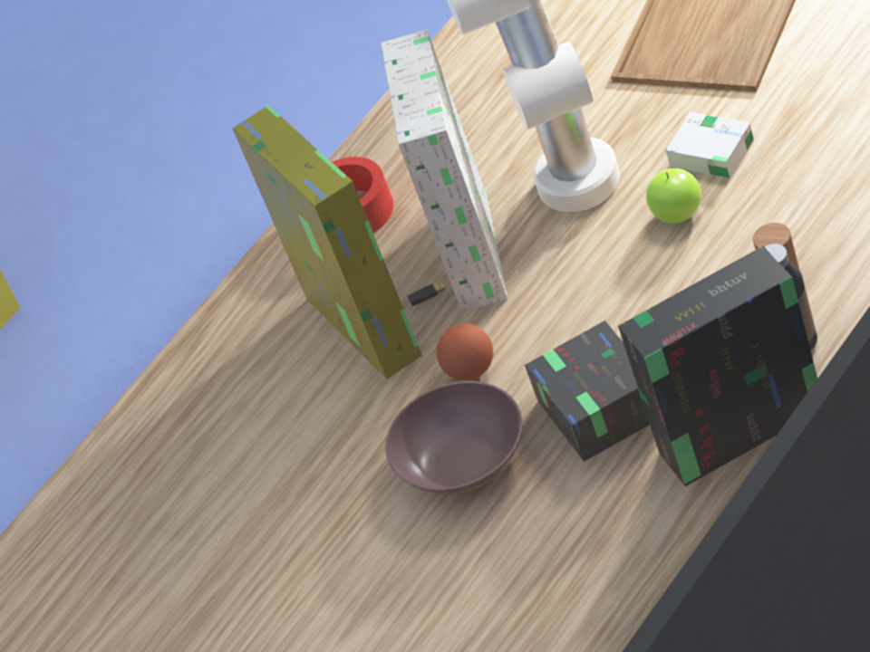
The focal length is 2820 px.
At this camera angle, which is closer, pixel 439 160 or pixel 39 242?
pixel 439 160

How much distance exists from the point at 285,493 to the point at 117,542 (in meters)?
0.20

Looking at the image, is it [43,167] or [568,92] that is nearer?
[568,92]

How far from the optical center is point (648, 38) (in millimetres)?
3622

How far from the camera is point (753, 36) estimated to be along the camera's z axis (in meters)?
3.57

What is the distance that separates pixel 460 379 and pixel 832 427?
687 mm

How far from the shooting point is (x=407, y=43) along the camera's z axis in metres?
3.30

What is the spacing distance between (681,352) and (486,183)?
62.0cm

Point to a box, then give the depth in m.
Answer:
(589, 390), 3.149 m

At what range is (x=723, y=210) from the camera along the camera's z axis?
132.99 inches

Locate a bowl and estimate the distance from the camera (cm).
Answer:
(454,437), 323.7 cm

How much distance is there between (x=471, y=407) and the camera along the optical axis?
324.0 cm

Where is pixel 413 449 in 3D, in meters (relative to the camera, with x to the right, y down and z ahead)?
(-0.024, 0.141, 3.226)

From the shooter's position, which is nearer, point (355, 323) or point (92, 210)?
point (355, 323)

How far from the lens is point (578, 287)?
132.08 inches

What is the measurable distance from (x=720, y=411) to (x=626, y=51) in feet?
2.34

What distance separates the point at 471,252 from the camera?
10.864 feet

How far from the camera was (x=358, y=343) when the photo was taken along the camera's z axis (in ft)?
11.01

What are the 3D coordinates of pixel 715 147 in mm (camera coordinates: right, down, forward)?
(339, -216, 3413)
